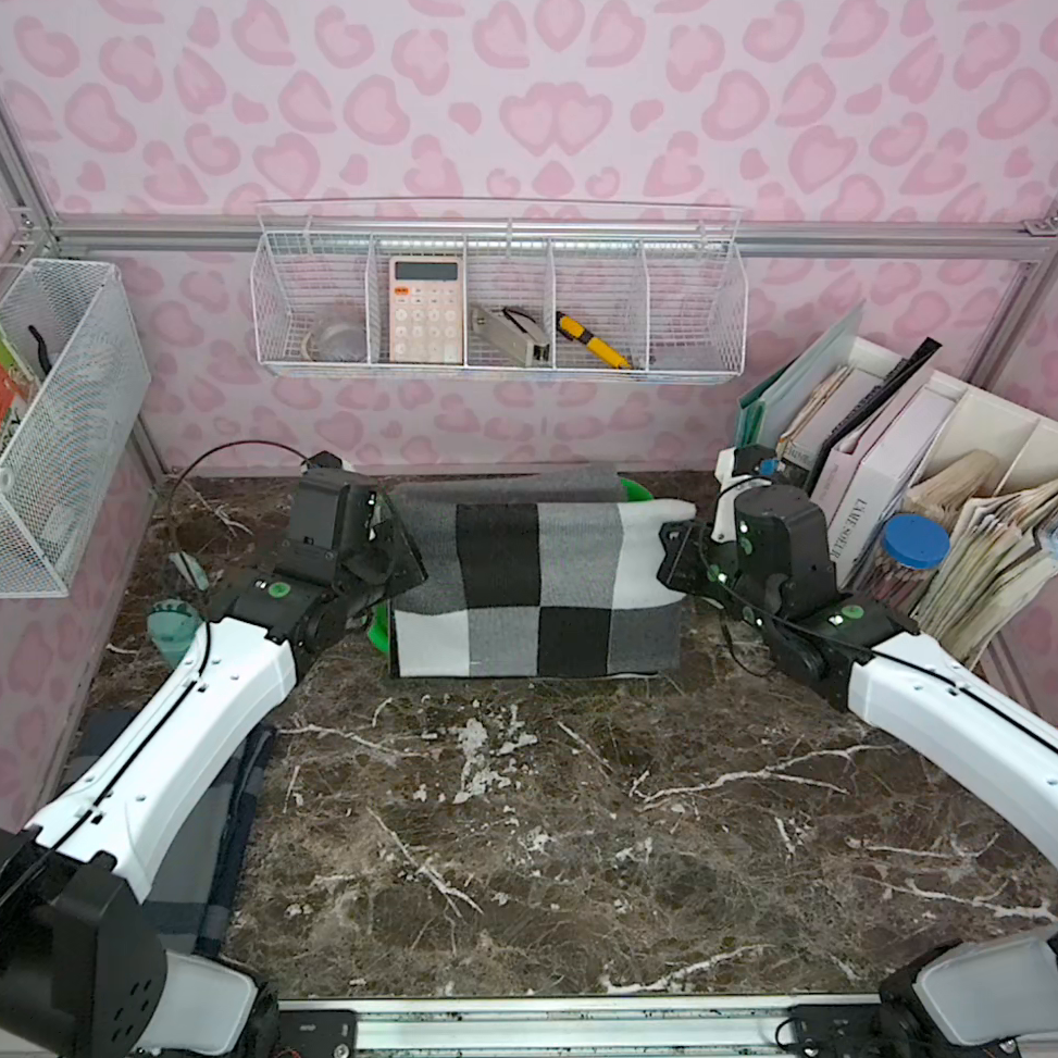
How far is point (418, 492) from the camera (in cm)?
102.9
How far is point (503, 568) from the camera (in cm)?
83.9
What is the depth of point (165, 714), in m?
0.491
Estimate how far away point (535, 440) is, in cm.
123.4
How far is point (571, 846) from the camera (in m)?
0.873
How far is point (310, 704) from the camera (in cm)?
99.0
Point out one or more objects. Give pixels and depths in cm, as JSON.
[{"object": "pink white calculator", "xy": [417, 333], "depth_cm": 97.0}, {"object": "green binder folder", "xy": [774, 400], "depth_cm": 86.0}]
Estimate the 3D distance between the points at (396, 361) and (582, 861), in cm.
60.7
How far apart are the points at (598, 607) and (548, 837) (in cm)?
26.0
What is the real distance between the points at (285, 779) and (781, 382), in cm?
70.2
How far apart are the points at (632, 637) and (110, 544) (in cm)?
77.0
